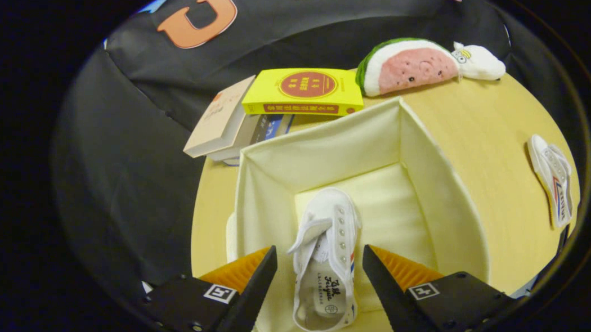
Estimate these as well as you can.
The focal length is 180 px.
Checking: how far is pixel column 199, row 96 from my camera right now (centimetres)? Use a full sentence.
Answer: Pixel column 199, row 96 lies at roughly 66.7 centimetres from the camera.
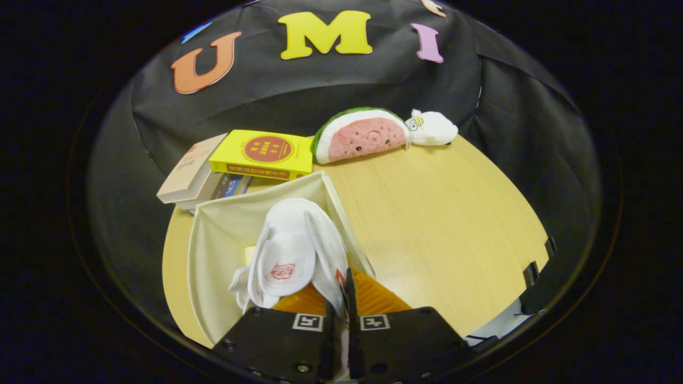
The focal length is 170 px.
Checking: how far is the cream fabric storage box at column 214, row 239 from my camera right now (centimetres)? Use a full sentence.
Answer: The cream fabric storage box at column 214, row 239 lies at roughly 19.6 centimetres from the camera.
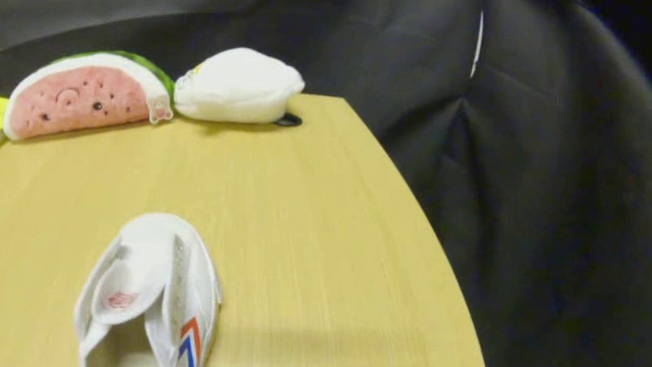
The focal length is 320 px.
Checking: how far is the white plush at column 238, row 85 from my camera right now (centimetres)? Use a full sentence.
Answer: The white plush at column 238, row 85 lies at roughly 42.9 centimetres from the camera.
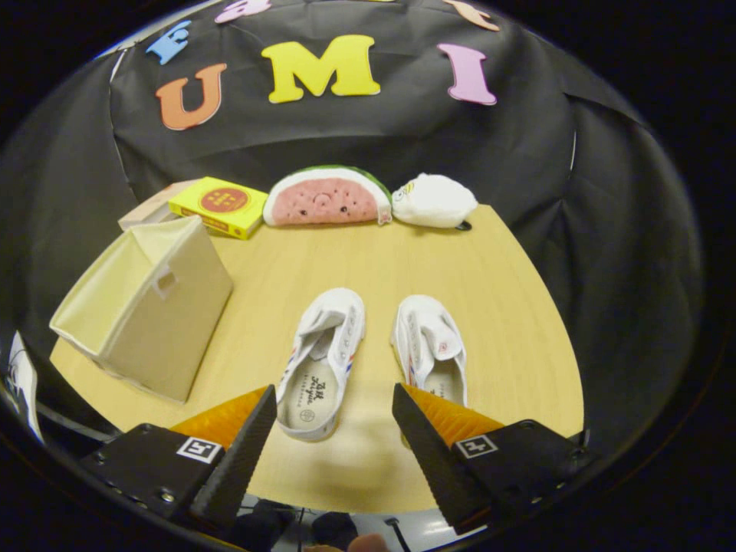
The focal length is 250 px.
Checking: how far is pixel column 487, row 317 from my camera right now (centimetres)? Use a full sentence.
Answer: Pixel column 487, row 317 lies at roughly 35.6 centimetres from the camera.
